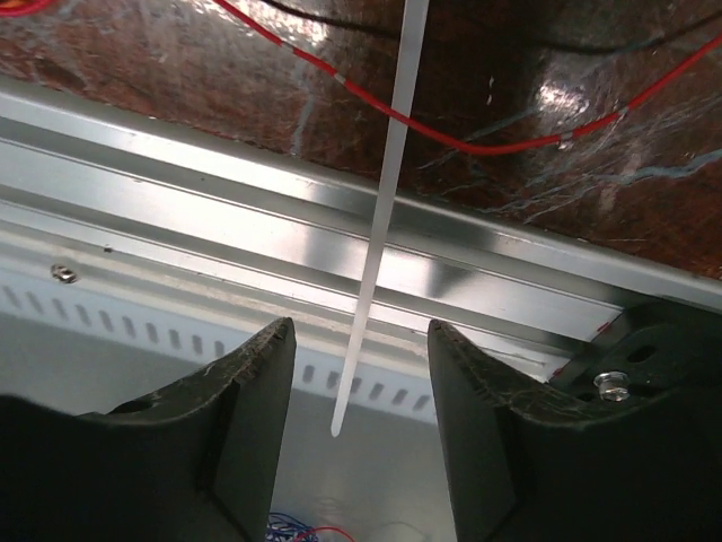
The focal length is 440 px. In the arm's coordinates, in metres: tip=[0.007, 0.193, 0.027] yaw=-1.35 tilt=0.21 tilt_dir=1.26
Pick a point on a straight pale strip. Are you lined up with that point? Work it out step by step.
Straight pale strip: pixel (410, 67)
Where the gripper would land: (358, 287)
Offset right in the picture ≈ 0.014 m
Offset up in the picture ≈ 0.079 m
Picture right, in the arm's axes = (cos(yaw), sin(yaw)) = (cos(-1.35), sin(-1.35)) = (0.219, -0.976)
Picture up, in the arm's axes = (-sin(yaw), cos(yaw)) = (0.976, 0.219)
Move = offset right · picture right + offset up · picture up = 0.014 · (0.219, -0.976) + 0.079 · (0.976, 0.219) = (0.080, 0.004) m
Goal = tip + move = (0.007, 0.193) + (0.080, 0.004) = (0.087, 0.197) m
Distance to move = √(0.080² + 0.004²) = 0.080 m
Lined up (within 0.02 m)? 0.080 ≥ 0.02, so no
